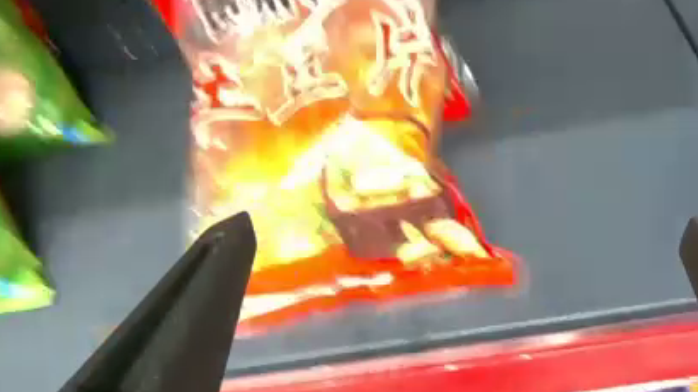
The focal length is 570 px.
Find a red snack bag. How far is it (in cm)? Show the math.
Location: (297, 17)
Edges: (195, 140), (443, 98)
Apparent size = sqrt((443 - 195)^2 + (140 - 98)^2) = 252 px
Physical size ≈ 13.8 cm
Depth = focal length * physical size / apparent size = 570 * 13.8 / 252 = 31.2 cm
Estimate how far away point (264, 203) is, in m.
0.297
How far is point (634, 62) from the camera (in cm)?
38.7
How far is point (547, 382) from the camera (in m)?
0.300
